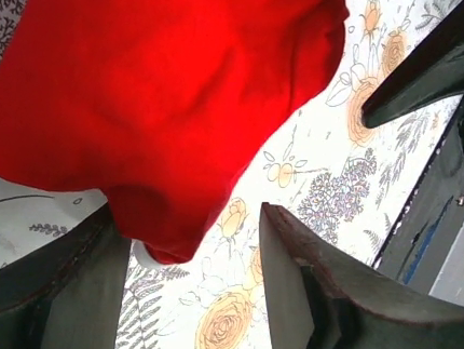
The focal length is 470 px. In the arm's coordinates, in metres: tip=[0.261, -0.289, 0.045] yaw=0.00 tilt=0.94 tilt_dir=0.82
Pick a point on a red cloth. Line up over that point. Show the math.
Red cloth: at (177, 42)
Where the gripper would land: (137, 190)
Offset right in the image ≈ -0.019 m, ignoring height (the point only appears right of the landing spot because of the viewpoint)
Offset up in the image ≈ 0.054 m
Image right, in the arm's axes = (cos(yaw), sin(yaw)) = (cos(0.00), sin(0.00)) = (1.000, 0.000)
Image up, in the arm's axes = (-sin(yaw), cos(yaw)) = (0.000, 1.000)
Move = offset right · image right + offset up · image up = -0.019 · (1.000, 0.000) + 0.054 · (0.000, 1.000) = (-0.019, 0.054) m
Goal = tip + move = (0.261, -0.289) + (-0.019, 0.054) = (0.242, -0.235) m
Length of the move = √((-0.019)² + 0.054²) = 0.057 m
Lined up already (within 0.02 m)? 0.057 ≥ 0.02, so no
